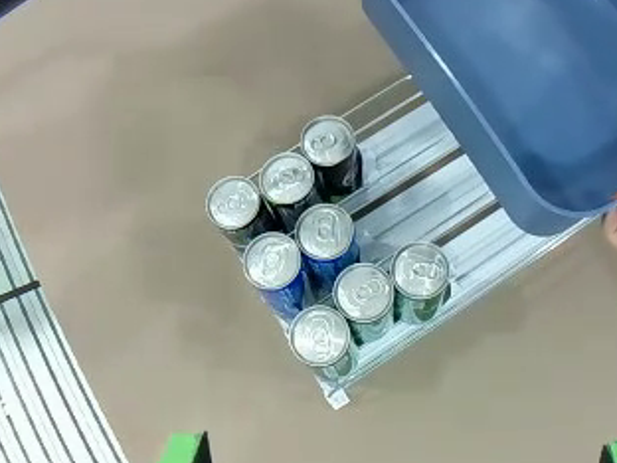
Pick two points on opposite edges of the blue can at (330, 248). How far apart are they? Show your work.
Physical size ≈ 6.1 cm
Opposite edges: (317, 207), (338, 273)
Size in pixels = √((338 - 317)² + (273 - 207)²) = 69 px
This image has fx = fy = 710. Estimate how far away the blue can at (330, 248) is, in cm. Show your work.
Distance from the camera = focal length · physical size / size in pixels = 710 · 6.1 / 69 = 62.8 cm
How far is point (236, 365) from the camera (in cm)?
73.3
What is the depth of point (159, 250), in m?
0.767
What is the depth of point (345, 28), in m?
0.837
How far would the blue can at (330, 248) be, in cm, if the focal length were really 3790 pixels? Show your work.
Distance from the camera = focal length · physical size / size in pixels = 3790 · 6.1 / 69 = 335.1 cm
